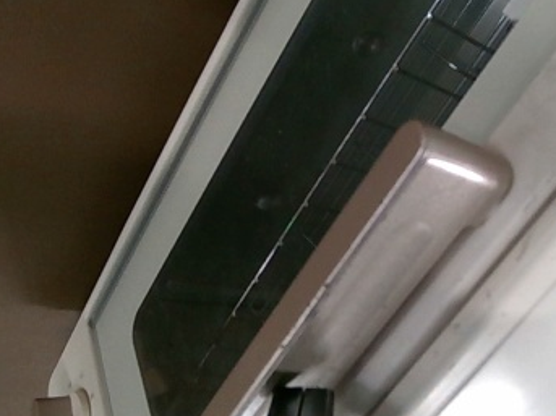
Prompt: What's the difference between how far the surface at (389, 110) is and how far the surface at (341, 415) is from the camera?
Response: 1.7 in.

Prompt: Need depth of the surface at (148, 386) from the camera.
Response: 10.8 in.

Prompt: Distance from camera to the surface at (141, 114) minus distance to the surface at (300, 46): what is it?
Response: 3.1 in.

Prompt: need distance the surface at (381, 191) to the surface at (389, 110)
Response: 3.3 in.

Prompt: Depth of the surface at (261, 204) from the viewer?
Response: 10.0 in.

